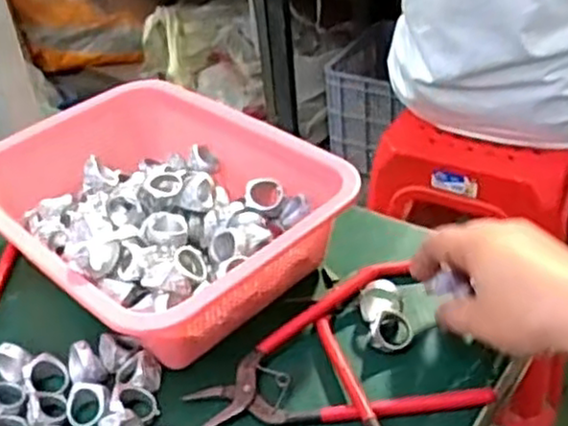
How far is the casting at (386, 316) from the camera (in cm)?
44.8
